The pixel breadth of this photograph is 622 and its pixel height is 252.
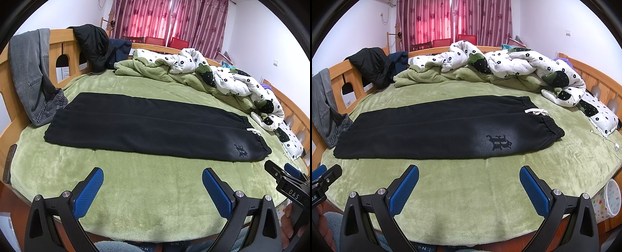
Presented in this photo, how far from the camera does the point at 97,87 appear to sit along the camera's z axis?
0.59 m

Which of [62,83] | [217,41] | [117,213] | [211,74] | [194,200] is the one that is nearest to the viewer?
[117,213]

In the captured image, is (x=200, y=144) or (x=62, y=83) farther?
(x=62, y=83)

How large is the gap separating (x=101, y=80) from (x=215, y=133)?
73.1 centimetres

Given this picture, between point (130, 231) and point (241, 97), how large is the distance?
3.280 ft

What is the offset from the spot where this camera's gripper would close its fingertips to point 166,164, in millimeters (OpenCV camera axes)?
(35, 40, 167)

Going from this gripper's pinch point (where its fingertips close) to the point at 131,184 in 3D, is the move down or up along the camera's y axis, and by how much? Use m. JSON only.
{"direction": "down", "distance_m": 0.073}

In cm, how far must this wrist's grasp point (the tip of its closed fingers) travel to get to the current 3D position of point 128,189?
14.0

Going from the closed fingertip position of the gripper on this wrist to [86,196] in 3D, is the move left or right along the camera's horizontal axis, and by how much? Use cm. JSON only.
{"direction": "left", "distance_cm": 5.1}

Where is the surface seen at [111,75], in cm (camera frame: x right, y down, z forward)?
(-31.8, -45.5, 79.3)

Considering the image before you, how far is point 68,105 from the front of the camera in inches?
15.49

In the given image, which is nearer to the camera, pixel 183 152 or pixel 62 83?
pixel 183 152

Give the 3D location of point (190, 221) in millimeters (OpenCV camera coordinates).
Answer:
(78, 182, 196)

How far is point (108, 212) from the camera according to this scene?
187 mm

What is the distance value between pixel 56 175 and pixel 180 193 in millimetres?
299

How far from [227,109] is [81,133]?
0.82m

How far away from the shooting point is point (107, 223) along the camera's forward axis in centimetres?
16.9

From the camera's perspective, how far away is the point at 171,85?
771mm

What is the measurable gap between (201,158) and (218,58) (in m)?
2.58

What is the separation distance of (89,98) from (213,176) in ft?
1.78

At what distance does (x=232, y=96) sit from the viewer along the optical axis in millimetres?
747

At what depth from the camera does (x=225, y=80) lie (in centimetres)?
66.4

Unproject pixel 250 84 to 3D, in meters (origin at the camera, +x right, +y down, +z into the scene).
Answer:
(0.713, -0.373, 0.600)

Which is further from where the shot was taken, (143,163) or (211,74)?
(211,74)

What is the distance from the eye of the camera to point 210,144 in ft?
1.18

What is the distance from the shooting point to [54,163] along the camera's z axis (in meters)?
0.23

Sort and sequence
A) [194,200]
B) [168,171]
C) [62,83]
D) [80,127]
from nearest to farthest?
[194,200] → [168,171] → [80,127] → [62,83]
